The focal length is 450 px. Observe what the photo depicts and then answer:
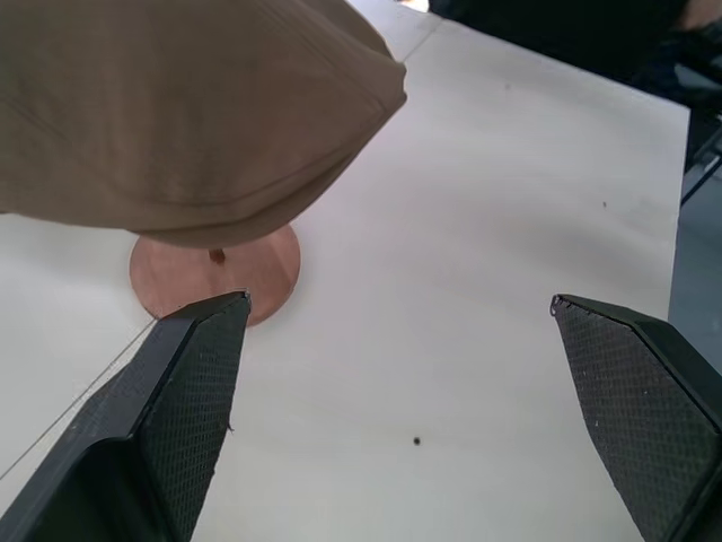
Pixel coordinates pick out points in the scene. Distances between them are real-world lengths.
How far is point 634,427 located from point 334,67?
15.6cm

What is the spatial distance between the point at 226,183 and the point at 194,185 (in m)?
0.012

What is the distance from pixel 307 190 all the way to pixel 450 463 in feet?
0.728

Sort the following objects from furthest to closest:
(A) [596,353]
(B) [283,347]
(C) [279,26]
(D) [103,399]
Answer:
1. (B) [283,347]
2. (C) [279,26]
3. (A) [596,353]
4. (D) [103,399]

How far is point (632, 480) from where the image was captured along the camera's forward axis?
75 millimetres

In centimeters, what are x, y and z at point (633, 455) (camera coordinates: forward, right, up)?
(7.5, 4.7, -3.1)

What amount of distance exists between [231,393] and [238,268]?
11.30 inches

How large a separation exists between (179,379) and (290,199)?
0.428ft

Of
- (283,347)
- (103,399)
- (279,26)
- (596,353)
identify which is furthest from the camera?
(283,347)

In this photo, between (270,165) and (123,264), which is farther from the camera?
(123,264)

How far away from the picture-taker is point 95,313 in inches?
13.41

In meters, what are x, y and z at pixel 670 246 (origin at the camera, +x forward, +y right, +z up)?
(0.468, 0.329, 0.028)

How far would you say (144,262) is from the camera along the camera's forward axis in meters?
0.360

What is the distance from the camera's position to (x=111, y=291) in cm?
35.3

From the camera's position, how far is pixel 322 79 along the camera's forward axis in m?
0.172

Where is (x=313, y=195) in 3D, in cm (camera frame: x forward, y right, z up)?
(19.2, -2.1, 3.3)

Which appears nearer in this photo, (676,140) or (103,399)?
(103,399)

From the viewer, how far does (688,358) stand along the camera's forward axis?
0.069m

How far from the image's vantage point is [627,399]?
0.077 m

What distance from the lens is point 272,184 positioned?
0.587 ft

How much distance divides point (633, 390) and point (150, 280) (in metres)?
0.349

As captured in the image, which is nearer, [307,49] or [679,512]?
[679,512]

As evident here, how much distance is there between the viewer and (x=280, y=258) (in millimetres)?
381
